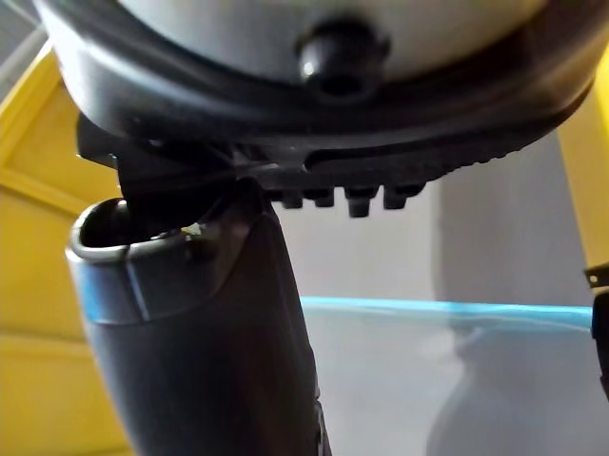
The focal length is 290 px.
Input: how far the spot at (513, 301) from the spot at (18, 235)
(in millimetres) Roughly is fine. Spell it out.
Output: two hundred eighty-one millimetres
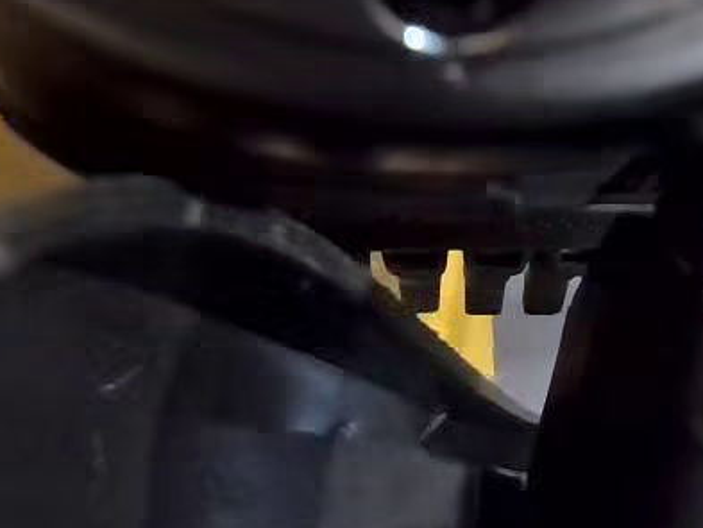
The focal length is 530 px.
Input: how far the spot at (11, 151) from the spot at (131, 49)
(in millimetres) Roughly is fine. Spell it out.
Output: twenty-one millimetres
